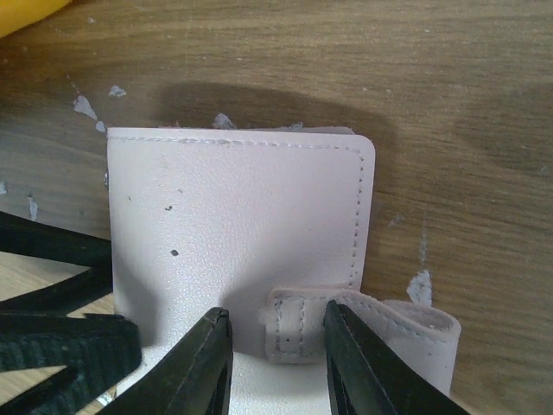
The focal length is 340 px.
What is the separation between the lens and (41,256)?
0.389 ft

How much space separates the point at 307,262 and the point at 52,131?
12.9 cm

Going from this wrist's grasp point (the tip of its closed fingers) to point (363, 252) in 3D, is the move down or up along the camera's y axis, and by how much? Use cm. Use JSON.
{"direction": "up", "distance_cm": 2.1}

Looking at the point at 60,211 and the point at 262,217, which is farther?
the point at 60,211

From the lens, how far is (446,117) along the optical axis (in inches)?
3.43

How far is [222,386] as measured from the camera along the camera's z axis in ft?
0.28

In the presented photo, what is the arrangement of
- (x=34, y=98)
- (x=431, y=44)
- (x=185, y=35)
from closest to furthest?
(x=431, y=44) → (x=185, y=35) → (x=34, y=98)

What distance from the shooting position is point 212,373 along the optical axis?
0.08 m

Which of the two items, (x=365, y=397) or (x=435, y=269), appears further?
(x=435, y=269)

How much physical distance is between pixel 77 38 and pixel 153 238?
9.7cm

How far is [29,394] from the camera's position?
0.08 m

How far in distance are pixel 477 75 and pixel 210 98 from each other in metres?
0.08

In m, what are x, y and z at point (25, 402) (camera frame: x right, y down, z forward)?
(-0.062, 0.048, 0.083)

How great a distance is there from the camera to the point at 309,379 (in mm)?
95

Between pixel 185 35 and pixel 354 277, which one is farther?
pixel 185 35

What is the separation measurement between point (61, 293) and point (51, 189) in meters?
0.05

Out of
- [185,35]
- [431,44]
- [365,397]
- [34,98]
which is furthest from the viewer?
[34,98]

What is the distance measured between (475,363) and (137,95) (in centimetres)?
14.0

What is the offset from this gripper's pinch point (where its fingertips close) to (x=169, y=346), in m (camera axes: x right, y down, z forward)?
(-0.032, 0.007, 0.003)

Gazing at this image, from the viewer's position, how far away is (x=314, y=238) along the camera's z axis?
9.0 cm

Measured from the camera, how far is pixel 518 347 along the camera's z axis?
0.285ft

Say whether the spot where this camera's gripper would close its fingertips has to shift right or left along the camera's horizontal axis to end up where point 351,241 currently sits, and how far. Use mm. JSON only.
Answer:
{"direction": "right", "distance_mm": 19}

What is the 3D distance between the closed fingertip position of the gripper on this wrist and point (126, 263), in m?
0.05

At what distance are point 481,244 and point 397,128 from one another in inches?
1.48

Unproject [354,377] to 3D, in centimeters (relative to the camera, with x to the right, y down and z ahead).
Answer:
(1.6, 3.6, 7.1)

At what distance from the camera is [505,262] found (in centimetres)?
8.6

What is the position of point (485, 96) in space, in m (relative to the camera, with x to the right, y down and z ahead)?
(0.052, -0.028, 0.083)
